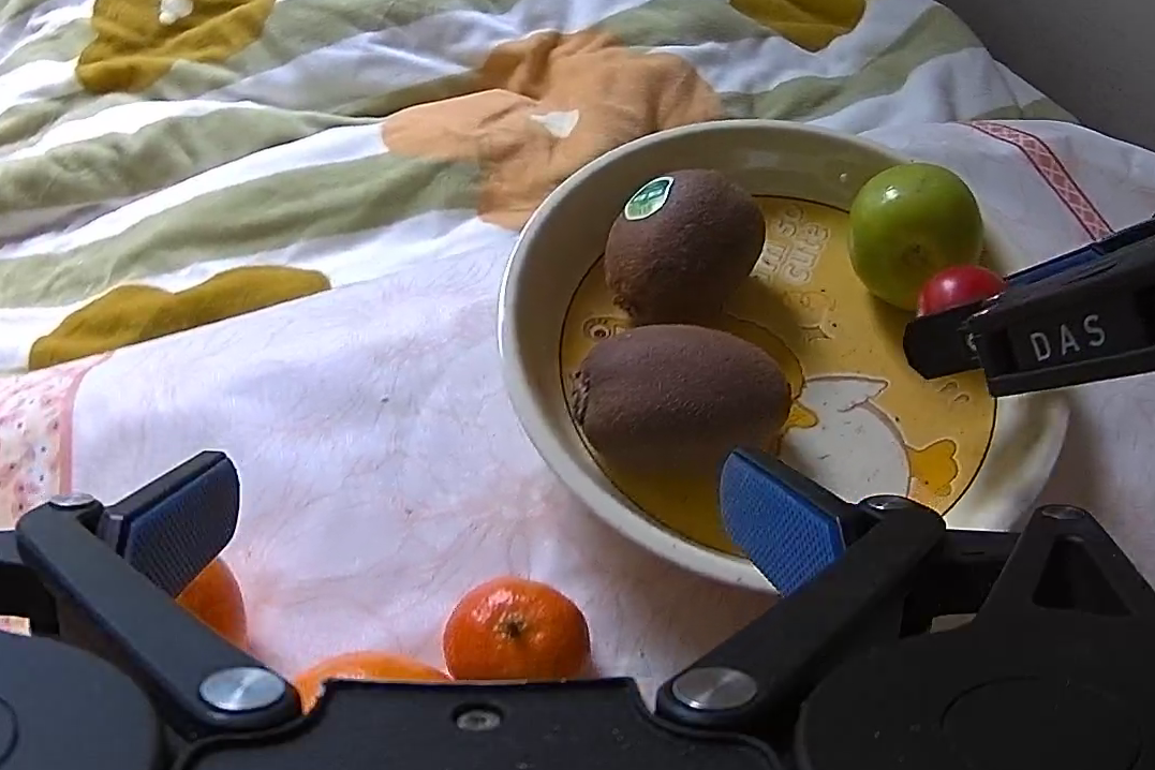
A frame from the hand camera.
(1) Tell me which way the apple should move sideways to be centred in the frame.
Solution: left
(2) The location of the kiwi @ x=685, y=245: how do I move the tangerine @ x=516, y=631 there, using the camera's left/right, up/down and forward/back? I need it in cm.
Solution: right 6.0, up 10.2 and forward 6.9
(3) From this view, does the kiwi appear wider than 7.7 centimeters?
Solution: No
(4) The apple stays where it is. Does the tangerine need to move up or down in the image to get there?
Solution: up
